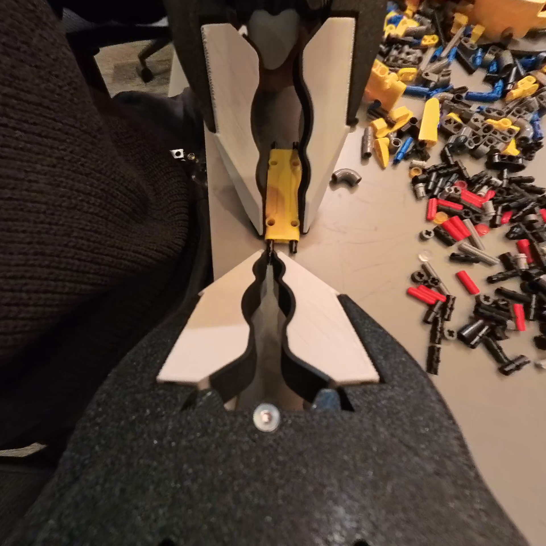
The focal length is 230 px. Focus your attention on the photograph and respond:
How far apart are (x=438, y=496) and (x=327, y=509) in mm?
20

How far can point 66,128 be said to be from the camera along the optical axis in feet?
0.420

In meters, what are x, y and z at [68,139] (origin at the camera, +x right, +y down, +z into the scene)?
(-0.114, -0.075, 0.128)

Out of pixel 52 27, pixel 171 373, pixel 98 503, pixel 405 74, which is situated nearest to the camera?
pixel 98 503

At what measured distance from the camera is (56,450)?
0.200m

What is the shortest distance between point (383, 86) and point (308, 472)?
23.0cm

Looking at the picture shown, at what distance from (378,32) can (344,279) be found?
123 mm

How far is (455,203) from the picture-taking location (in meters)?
0.159

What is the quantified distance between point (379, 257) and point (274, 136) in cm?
12.5

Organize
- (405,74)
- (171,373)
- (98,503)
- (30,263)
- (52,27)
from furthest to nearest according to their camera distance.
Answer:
(405,74), (52,27), (30,263), (171,373), (98,503)

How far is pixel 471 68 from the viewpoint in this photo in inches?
7.59

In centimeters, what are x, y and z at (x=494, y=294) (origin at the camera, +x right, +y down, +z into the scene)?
(14.0, 1.3, 14.6)

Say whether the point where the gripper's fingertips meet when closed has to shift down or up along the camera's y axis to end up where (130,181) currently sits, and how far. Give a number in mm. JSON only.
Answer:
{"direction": "up", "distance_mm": 50}

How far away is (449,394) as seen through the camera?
5.14 inches

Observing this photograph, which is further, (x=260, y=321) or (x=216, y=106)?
(x=260, y=321)

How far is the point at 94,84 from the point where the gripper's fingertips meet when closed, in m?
0.398

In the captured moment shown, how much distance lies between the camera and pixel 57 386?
6.54 inches

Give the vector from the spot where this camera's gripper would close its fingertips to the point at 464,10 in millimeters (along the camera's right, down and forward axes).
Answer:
(172, -222, 53)

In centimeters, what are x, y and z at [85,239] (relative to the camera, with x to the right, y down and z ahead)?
(-10.6, -1.9, 13.0)

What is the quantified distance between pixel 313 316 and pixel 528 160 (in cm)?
21.4

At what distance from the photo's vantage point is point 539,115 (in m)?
0.180

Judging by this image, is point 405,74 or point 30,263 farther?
point 405,74

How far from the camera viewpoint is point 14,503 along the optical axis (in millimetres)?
173

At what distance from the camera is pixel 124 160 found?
180 mm

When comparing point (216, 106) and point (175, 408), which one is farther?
point (216, 106)

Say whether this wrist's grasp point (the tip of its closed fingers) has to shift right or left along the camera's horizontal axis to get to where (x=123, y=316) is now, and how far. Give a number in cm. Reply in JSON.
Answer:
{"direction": "left", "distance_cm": 12.0}

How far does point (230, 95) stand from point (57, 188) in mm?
102
